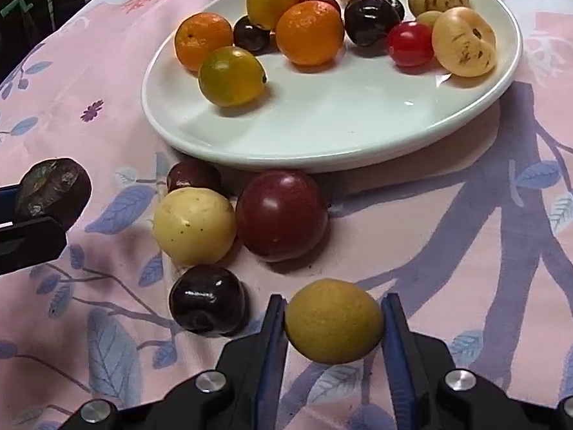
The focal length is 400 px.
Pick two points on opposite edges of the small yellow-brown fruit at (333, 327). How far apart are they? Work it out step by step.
True size ~ 2.5 cm
Opposite edges: (327, 365), (341, 280)
Size in the image = sqrt((341 - 327)**2 + (365 - 280)**2) = 86 px
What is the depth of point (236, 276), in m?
0.177
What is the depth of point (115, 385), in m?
0.146
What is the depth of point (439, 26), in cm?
21.0
